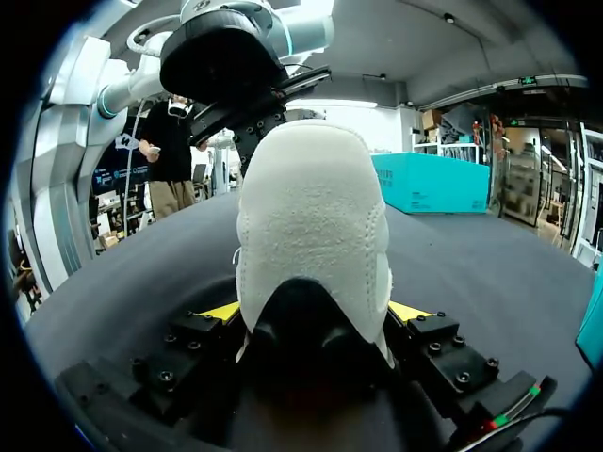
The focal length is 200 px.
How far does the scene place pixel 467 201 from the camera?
41.3 cm

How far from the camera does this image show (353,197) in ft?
0.25

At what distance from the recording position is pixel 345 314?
0.07 m

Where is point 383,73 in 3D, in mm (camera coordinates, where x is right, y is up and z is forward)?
(1674, 3904, 3530)

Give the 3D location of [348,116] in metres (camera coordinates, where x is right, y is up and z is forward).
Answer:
(0.783, 2.834, 4.233)

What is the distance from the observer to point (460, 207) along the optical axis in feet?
1.37

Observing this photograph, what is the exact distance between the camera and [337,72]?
3.64 metres

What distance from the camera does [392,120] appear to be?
426.0 centimetres

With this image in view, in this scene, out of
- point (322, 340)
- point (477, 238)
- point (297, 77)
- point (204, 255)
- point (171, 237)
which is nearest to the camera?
point (322, 340)

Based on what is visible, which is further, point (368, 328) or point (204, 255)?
point (204, 255)

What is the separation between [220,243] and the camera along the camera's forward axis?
0.28m

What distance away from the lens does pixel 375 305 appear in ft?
0.24

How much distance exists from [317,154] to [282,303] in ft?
0.19

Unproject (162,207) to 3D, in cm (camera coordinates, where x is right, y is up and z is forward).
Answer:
(-101.6, 16.0, 101.7)

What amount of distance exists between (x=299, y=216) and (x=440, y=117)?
17.020 ft

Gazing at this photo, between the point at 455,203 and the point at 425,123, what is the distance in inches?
191.66

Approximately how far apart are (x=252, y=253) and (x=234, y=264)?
0.16m

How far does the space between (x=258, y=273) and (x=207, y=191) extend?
2.51 meters

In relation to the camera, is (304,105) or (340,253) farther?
(304,105)

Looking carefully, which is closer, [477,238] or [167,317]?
[167,317]

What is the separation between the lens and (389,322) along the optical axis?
3.44 inches

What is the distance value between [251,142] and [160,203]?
1307mm

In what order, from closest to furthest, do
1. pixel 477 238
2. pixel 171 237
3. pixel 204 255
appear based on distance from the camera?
pixel 204 255 < pixel 477 238 < pixel 171 237
